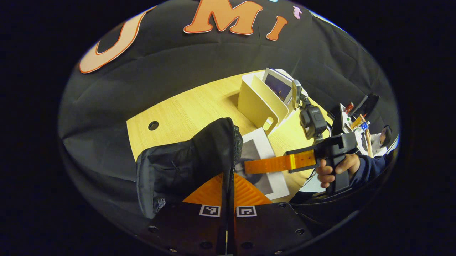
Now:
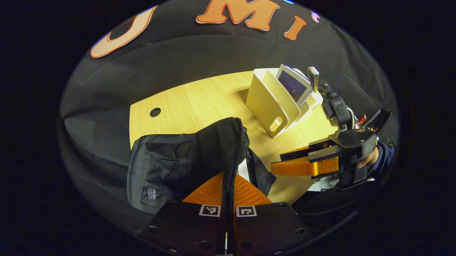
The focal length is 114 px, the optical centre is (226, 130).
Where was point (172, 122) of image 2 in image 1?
[172, 133]
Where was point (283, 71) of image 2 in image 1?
[268, 74]
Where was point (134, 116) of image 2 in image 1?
[132, 131]
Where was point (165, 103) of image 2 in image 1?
[162, 116]
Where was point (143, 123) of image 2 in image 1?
[143, 137]
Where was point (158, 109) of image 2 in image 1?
[155, 122]
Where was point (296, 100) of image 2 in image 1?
[283, 99]
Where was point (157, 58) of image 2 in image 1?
[148, 72]
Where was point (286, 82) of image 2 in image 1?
[272, 84]
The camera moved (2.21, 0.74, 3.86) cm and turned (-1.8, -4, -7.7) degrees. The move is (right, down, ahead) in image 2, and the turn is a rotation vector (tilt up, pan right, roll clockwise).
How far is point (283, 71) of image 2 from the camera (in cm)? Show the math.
In image 1: (268, 74)
Lens distortion: too large to triangulate
Depth ≈ 35.5 cm
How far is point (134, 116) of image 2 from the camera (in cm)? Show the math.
In image 1: (132, 131)
Lens distortion: too large to triangulate
Depth ≈ 44.0 cm
